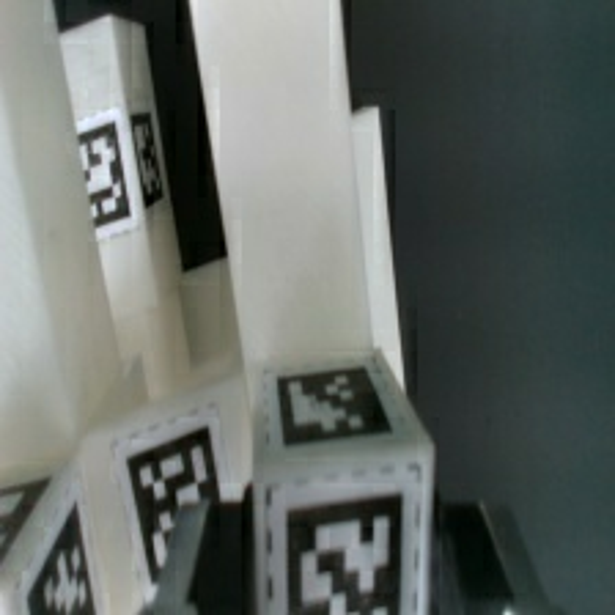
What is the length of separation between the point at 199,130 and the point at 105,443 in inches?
4.16

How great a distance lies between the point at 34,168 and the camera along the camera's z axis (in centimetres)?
10.2

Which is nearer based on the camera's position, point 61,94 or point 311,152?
point 311,152

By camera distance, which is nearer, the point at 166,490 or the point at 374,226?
the point at 166,490

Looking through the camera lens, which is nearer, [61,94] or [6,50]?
[6,50]

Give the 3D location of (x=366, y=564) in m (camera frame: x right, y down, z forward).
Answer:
(0.009, 0.024, 0.070)

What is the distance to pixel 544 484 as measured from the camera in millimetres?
223

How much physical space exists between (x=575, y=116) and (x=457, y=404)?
9.2 cm

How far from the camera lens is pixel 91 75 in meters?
0.159

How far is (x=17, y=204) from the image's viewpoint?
0.317 feet

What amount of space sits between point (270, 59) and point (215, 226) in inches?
4.25

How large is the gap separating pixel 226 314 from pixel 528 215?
0.466 feet

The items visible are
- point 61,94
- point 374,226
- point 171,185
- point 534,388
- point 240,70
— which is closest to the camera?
point 240,70

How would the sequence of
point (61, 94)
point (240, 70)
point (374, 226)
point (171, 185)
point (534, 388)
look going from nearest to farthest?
point (240, 70) < point (61, 94) < point (374, 226) < point (171, 185) < point (534, 388)

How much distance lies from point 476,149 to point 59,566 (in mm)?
181

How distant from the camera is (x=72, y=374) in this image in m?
0.106

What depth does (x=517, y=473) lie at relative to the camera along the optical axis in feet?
0.725

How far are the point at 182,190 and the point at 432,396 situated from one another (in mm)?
130

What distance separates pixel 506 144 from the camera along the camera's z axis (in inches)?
7.81

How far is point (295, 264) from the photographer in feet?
0.327

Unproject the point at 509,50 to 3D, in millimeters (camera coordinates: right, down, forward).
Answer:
(87, -63, 193)

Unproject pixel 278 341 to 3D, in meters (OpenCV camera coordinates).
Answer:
(-0.008, 0.005, 0.102)

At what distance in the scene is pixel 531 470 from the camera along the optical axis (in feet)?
0.726
